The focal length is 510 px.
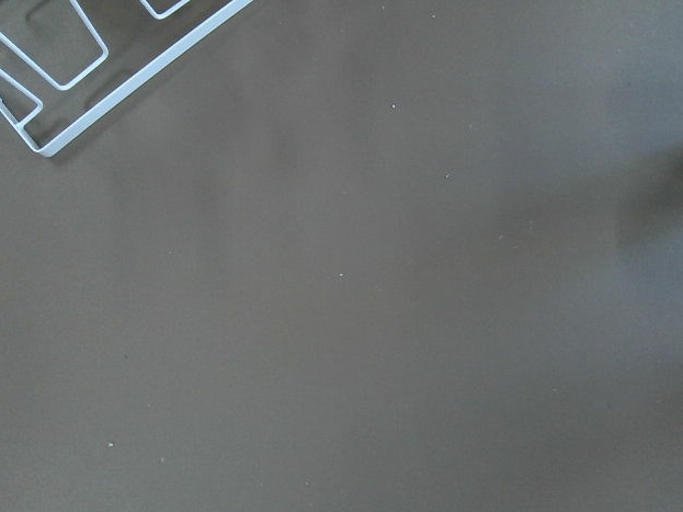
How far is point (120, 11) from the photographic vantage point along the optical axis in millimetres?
380

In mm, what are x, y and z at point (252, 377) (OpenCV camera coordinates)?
(-64, 87, 366)

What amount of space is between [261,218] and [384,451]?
0.190 meters

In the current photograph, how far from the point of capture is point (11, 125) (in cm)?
37.2

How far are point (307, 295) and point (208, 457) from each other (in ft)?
0.440

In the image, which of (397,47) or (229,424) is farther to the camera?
(397,47)

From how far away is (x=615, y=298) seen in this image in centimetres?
37.8

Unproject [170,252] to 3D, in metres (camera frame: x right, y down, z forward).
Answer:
(-0.124, -0.002, 0.370)

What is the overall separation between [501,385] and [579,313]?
0.260 feet

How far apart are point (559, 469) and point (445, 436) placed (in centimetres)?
8.7

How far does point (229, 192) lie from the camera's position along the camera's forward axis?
1.229ft

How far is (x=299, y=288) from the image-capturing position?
37.1 centimetres

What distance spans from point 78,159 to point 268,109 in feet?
0.469

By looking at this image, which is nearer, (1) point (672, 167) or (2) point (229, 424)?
(2) point (229, 424)

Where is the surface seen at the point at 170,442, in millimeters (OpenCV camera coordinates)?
(-121, 132, 361)

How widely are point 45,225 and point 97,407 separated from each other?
13.6 cm

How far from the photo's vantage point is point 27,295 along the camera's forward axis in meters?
0.364

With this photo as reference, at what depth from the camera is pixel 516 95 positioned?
0.387 m

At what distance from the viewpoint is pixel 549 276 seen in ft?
1.241

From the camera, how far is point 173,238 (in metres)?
0.371
